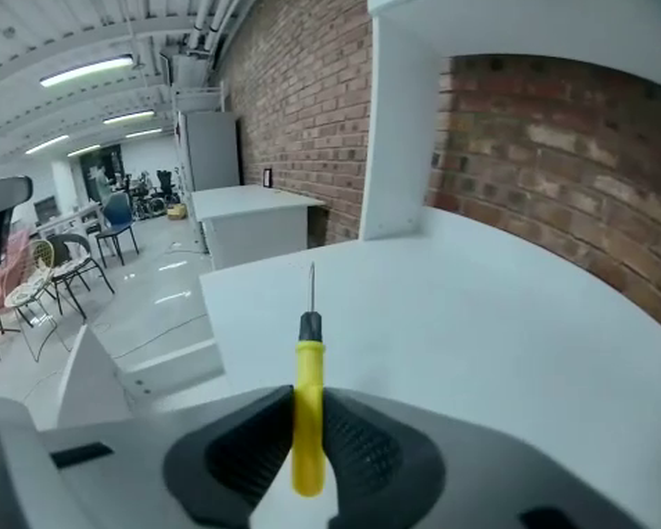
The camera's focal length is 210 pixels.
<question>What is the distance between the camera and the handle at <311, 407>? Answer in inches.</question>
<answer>Roughly 3.7 in.</answer>
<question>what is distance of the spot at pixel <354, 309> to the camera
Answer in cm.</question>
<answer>Roughly 27.7 cm.</answer>
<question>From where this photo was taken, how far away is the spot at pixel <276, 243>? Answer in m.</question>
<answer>Roughly 1.014 m.</answer>
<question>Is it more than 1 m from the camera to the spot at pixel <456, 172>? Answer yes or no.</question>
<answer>No.</answer>
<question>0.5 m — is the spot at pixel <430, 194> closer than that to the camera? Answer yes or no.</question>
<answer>No.</answer>
